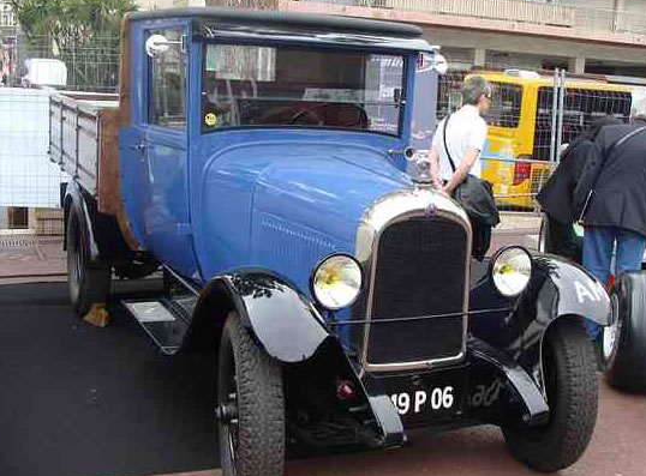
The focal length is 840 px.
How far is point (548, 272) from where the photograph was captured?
3763 millimetres

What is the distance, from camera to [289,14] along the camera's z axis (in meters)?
4.29

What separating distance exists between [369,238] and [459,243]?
0.41 m

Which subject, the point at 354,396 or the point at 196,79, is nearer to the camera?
the point at 354,396

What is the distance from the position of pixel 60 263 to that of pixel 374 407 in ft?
17.9

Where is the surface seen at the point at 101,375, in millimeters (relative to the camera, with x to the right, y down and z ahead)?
(-1315, 820, 4969)

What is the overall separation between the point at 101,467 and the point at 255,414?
1.06m

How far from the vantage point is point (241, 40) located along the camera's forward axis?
429cm

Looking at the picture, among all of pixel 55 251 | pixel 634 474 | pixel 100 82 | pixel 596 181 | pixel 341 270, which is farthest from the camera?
pixel 100 82

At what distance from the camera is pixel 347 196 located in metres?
3.58

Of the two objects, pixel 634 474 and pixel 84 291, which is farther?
pixel 84 291

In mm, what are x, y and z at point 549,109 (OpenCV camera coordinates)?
(3632, -2062, 13387)

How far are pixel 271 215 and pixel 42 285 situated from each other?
13.0ft

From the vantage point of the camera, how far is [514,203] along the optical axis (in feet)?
39.8

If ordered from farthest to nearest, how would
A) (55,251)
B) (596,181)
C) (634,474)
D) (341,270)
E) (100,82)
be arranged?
(100,82)
(55,251)
(596,181)
(634,474)
(341,270)

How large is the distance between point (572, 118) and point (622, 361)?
8.98 m

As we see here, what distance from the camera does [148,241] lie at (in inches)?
204

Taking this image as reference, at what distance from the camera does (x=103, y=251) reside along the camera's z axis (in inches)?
232

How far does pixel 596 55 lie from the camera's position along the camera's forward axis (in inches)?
1166

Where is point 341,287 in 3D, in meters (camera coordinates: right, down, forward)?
(0.07, 0.19, 3.24)

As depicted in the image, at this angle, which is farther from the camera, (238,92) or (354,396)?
(238,92)

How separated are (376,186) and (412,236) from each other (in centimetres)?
40

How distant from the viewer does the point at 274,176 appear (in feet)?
13.1
